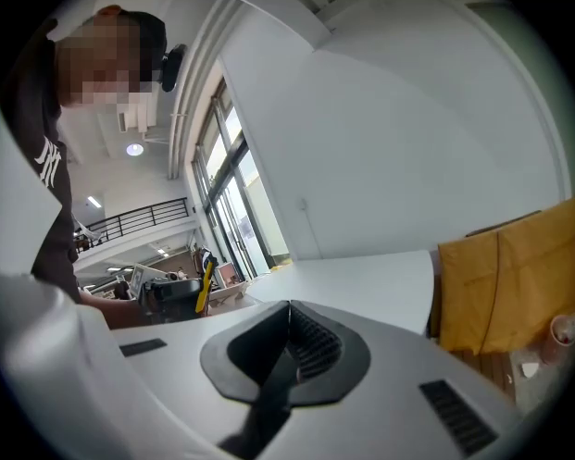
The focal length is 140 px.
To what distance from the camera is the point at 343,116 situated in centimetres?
75.6

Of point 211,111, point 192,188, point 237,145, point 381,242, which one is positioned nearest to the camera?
point 381,242

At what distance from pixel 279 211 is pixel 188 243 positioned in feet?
18.173

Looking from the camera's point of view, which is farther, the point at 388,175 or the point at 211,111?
the point at 211,111

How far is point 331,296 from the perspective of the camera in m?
0.575

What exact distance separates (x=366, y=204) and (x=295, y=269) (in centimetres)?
74.6

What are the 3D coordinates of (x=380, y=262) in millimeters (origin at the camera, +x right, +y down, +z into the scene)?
(504, 176, 668)

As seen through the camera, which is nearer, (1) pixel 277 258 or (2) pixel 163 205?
(1) pixel 277 258

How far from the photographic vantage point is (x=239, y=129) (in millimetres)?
2039

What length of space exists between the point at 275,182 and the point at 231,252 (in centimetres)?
265.1

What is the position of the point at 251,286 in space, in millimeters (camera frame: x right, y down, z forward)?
(-300, 470, 1092)

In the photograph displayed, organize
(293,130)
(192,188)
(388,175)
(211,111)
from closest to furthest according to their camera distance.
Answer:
(388,175) < (293,130) < (211,111) < (192,188)

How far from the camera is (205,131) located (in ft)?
10.417

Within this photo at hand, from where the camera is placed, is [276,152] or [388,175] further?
[276,152]

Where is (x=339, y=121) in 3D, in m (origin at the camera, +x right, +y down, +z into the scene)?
(0.355, -0.745, 0.786)

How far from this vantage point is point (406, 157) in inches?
24.05

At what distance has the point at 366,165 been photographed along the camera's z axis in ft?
2.540

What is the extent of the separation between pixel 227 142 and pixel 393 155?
2648 mm

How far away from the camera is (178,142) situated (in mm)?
3223

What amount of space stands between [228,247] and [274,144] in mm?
2887

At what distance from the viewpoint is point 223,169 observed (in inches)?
97.84

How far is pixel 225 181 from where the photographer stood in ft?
8.738

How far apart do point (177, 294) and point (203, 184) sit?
4573 mm
